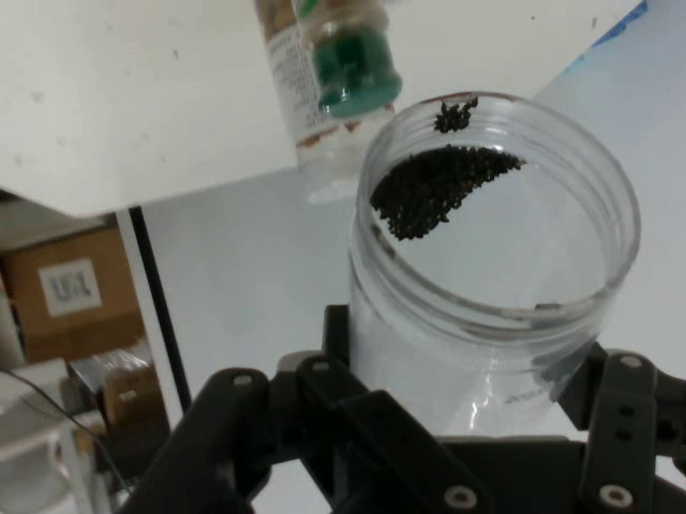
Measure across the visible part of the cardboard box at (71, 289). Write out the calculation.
Real size ≈ 22.9 cm
Edges: (59, 241), (88, 354)
Apparent size = √((88 - 59)² + (354 - 241)²) = 117 px
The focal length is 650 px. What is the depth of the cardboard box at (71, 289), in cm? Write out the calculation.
Depth = focal length · real size / apparent size = 650 · 22.9 / 117 = 127.2 cm
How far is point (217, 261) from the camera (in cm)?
101.0
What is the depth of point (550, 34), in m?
0.59
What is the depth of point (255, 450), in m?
0.14
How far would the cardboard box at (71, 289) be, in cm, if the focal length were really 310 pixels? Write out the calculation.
Depth = focal length · real size / apparent size = 310 · 22.9 / 117 = 60.7 cm
